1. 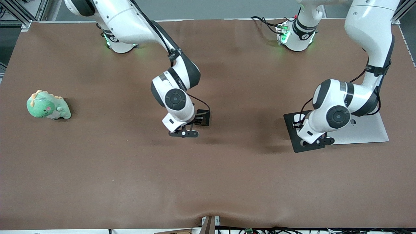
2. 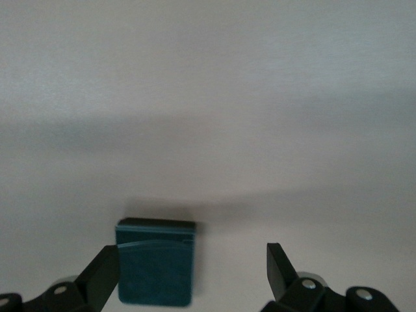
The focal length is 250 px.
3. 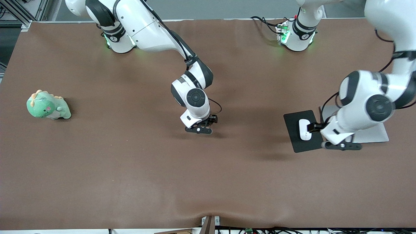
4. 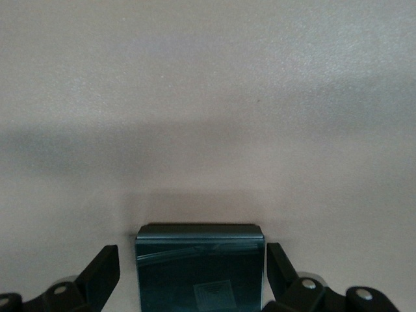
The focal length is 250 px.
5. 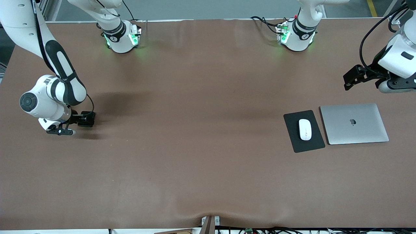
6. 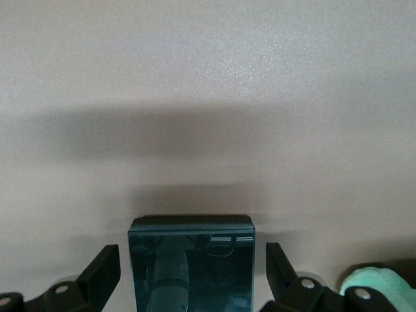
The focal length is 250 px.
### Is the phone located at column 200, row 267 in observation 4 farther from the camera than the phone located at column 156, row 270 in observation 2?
Nope

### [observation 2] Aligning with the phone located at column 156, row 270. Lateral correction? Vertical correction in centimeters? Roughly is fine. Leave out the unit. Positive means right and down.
-4, 5

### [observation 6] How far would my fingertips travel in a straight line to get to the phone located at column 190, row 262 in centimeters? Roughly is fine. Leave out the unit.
2

